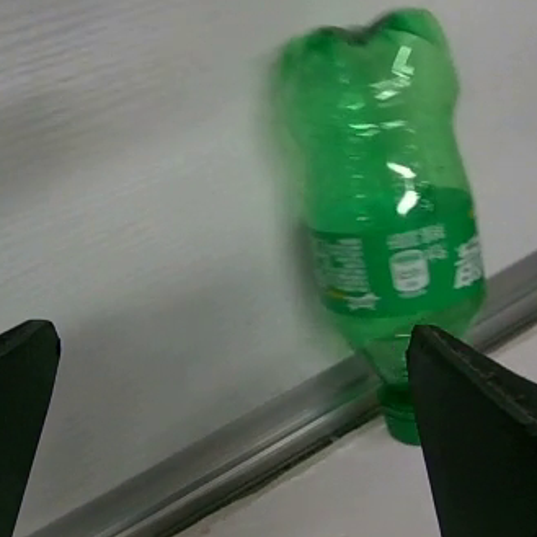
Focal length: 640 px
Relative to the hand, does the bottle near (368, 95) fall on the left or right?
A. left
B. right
B

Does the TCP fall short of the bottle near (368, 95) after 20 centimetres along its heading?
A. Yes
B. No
B

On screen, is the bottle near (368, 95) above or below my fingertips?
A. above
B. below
A

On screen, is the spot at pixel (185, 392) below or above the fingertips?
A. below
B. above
A

